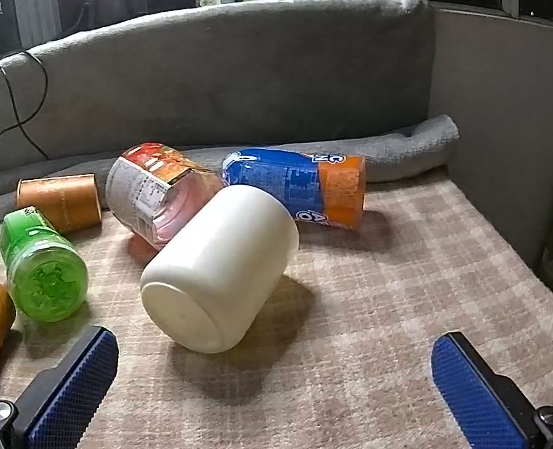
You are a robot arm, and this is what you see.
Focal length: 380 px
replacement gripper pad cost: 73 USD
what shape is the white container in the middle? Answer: It's roughly a cylinder with rounded edges.
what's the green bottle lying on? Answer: The green bottle is lying on the checked cloth.
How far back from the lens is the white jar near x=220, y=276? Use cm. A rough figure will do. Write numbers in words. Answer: twenty centimetres
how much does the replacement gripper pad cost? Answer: The replacement gripper pad costs 73 USD.
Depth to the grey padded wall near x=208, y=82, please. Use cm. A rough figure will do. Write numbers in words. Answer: forty centimetres
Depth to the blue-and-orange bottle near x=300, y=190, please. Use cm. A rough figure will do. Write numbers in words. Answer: thirty-one centimetres
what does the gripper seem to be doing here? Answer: Reaching to pick up a container
